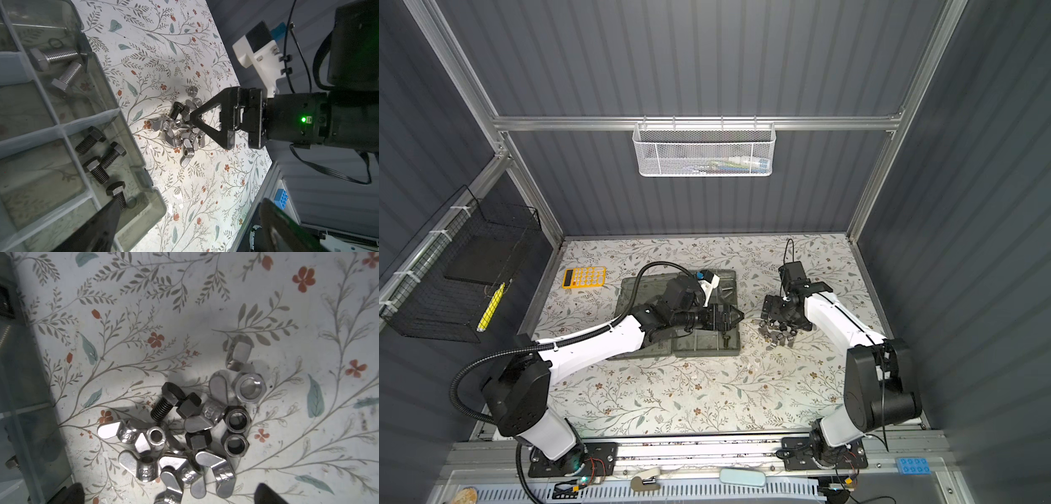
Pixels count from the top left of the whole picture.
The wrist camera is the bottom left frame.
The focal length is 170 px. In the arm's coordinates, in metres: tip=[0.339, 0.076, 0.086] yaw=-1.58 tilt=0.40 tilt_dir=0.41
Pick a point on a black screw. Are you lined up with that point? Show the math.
Black screw: at (165, 401)
Where the gripper would land: (180, 444)
Offset right in the image ≈ -0.013 m
Offset up in the image ≈ 0.039 m
Image right, in the arm's axes = (cos(yaw), sin(yaw)) = (cos(-1.58), sin(-1.58)) = (-0.009, -1.000)
Image up, in the arm's axes = (-sin(yaw), cos(yaw)) = (1.000, -0.009)
Move = offset right × image right + offset up × image up = -0.013 × (-0.009, -1.000) + 0.039 × (1.000, -0.009) = (0.039, 0.013) m
New position = tip + move = (0.339, 0.076) + (0.039, 0.013) = (0.378, 0.089) m
Distance to move = √(0.039² + 0.013²) = 0.041 m
Lined up (within 0.02 m)? 0.041 ≥ 0.02, so no
